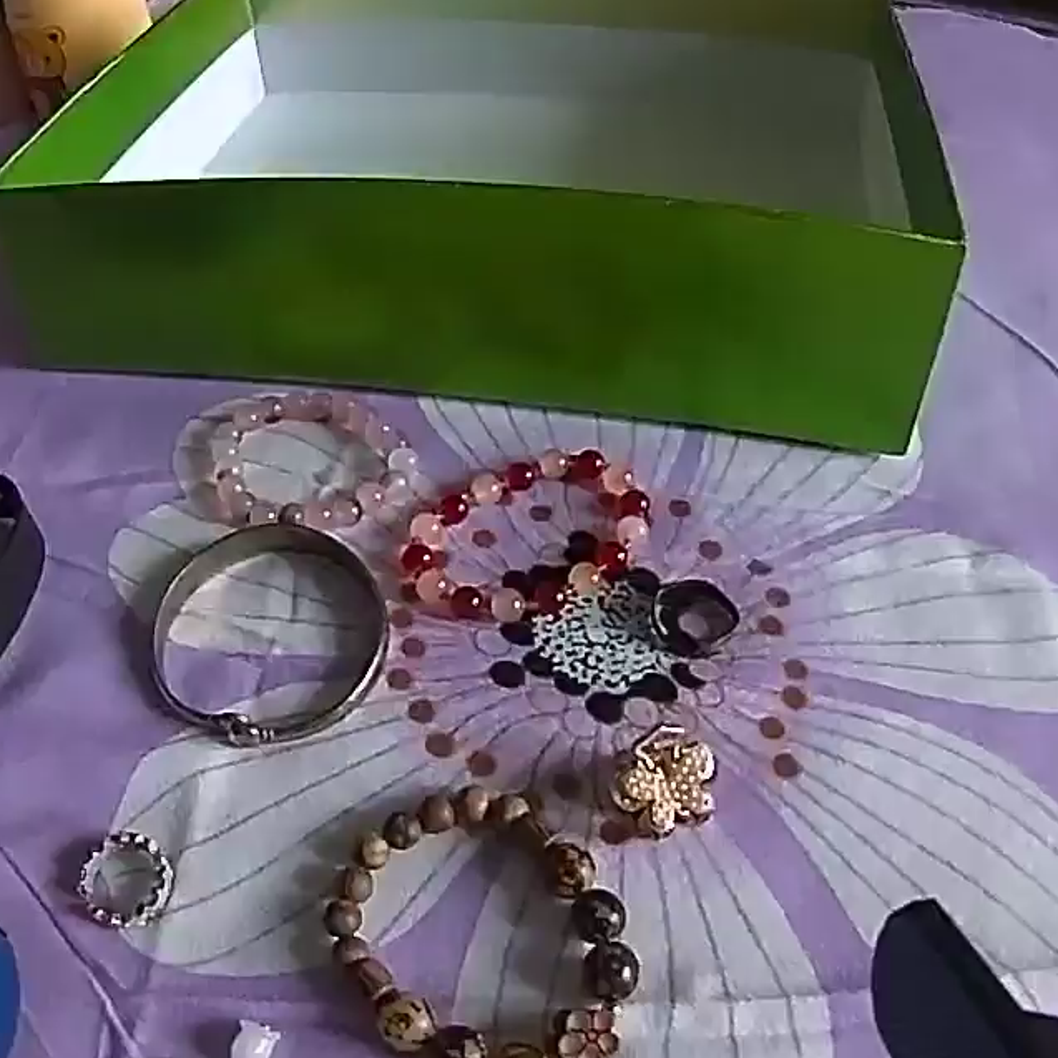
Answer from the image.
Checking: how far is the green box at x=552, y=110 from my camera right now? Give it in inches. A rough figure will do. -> The depth is 16 inches.
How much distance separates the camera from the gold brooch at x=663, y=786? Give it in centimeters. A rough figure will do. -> 21 centimeters.
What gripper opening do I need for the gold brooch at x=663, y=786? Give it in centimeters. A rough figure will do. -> Probably around 2 centimeters.
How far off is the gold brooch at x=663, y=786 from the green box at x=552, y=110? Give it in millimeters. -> Close to 316 millimeters.
